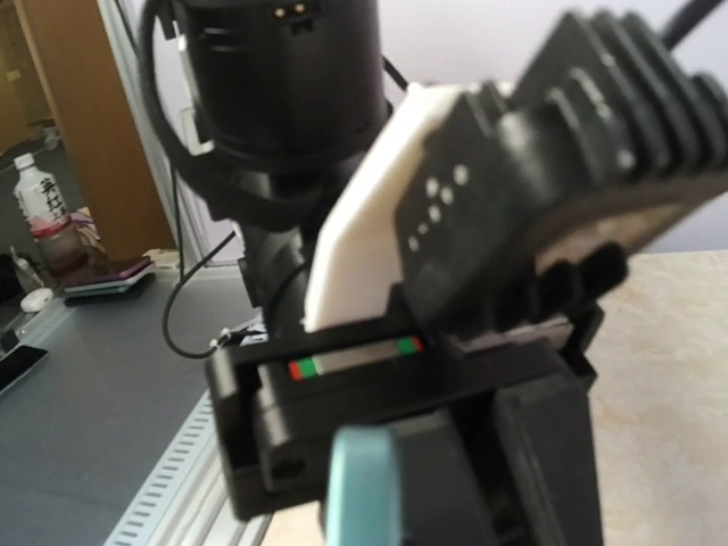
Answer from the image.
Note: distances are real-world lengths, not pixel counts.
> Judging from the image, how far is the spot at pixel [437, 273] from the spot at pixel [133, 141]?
1.67 meters
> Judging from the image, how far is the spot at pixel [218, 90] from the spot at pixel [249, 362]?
0.07 meters
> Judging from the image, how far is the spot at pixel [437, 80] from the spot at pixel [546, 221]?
0.66 meters
